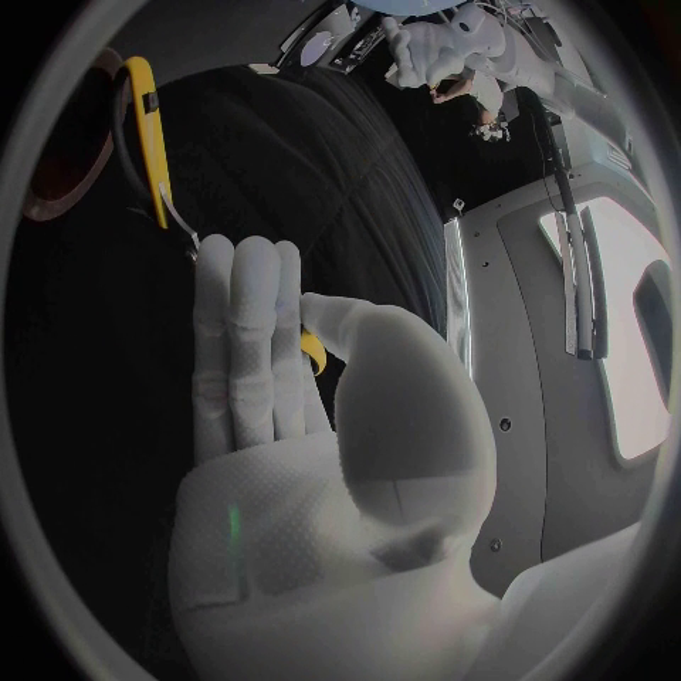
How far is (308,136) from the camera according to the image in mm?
662

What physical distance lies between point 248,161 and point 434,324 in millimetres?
1433

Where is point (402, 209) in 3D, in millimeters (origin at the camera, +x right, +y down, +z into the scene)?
(492, -766, 1228)

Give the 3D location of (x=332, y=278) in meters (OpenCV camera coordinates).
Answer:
(-0.008, -0.176, 0.672)

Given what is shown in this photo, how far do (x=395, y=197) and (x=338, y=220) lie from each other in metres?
0.733

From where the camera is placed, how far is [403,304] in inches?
40.77

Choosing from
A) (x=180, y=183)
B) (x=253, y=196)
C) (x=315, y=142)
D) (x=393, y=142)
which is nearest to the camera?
(x=180, y=183)

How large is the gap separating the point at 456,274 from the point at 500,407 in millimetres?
1239

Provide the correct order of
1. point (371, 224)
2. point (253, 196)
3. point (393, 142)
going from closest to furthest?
point (253, 196) → point (371, 224) → point (393, 142)

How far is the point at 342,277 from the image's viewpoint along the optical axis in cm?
70.7

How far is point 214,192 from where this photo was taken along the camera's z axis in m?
0.396

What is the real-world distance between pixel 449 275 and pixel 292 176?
6.246ft

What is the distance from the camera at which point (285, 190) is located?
1.845 feet

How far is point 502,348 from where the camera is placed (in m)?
1.189

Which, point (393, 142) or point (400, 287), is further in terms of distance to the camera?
point (393, 142)

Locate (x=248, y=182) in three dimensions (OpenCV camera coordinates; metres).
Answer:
(-0.259, -0.381, 0.469)

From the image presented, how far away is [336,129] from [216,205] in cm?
84.1

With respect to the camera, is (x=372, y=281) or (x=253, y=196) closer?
(x=253, y=196)

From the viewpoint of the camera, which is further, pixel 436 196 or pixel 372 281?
pixel 436 196

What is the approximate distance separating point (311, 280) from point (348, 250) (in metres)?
0.239

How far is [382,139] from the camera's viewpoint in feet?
4.087

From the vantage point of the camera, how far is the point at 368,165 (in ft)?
3.208

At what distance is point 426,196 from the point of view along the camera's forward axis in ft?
6.029
